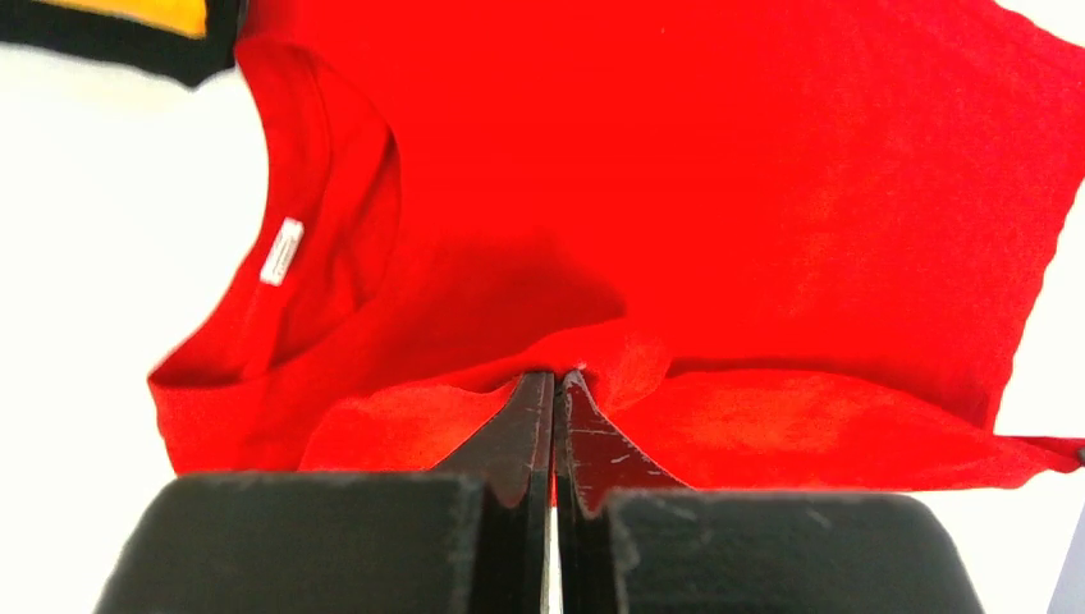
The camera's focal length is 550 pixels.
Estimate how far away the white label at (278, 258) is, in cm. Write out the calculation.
True size: about 3.0 cm
Opposite edges: (268, 283), (296, 220)
Apparent size = sqrt((296 - 268)^2 + (283 - 220)^2) = 69 px
Depth = focal length * true size / apparent size = 550 * 3.0 / 69 = 23.9 cm
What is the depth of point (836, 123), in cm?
35.7
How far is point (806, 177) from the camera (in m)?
0.355
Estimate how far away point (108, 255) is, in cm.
22.7
